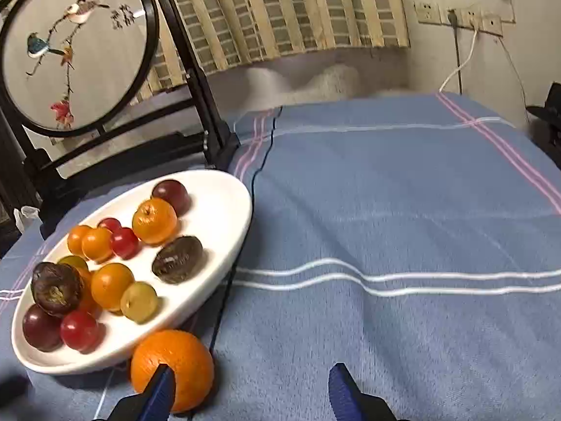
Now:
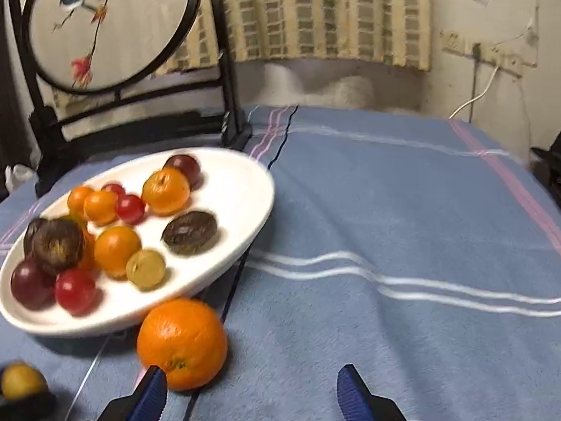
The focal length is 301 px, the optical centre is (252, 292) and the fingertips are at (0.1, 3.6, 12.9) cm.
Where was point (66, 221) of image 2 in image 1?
[62, 267]
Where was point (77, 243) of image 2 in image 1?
[75, 287]
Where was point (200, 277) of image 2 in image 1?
[186, 303]
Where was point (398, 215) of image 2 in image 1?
[386, 206]
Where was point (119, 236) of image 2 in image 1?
[112, 274]
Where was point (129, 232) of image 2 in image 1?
[121, 268]
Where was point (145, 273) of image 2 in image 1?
[138, 306]
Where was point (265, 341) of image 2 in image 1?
[253, 358]
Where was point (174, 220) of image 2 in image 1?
[162, 249]
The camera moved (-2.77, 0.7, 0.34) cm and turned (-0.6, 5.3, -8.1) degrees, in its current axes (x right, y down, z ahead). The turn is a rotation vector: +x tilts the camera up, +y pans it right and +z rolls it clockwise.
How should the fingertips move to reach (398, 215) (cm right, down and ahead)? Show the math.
In image 1: (386, 206)
Lens distortion: too large to triangulate
Depth by eye ≈ 23.8 cm
Right of the camera ≈ 12.9 cm
Down from the camera ≈ -6.8 cm
From the fingertips = (right, down, depth) - fingertips = (12.9, -6.8, 23.8) - (0.1, 3.6, 12.9) = (12.8, -10.4, 10.9) cm
Is that point where the fingertips would close? no
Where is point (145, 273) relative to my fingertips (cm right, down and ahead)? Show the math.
In image 1: (138, 306)
Lens distortion: small
Corrected for the turn = (138, 306) rotated by (0.6, -5.3, 8.1) degrees = (104, 284)
Disparity in x = 104 - 145 = -41 px
Pixels from centre = 104 - 252 = -148 px
Depth = (focal length · move right - pixels from centre · move ahead) / disparity = (301 · (-2.77) - (-148) · 0.34) / (-41) = (-833.77 - (-50.32)) / (-41) = -783.45 / (-41) = 19.1 cm
Right of the camera ≈ -7.2 cm
Down from the camera ≈ -1.3 cm
From the fingertips = (right, down, depth) - fingertips = (-7.2, -1.3, 19.1) - (0.1, 3.6, 12.9) = (-7.3, -4.9, 6.2) cm
Is that point where the fingertips would close? no
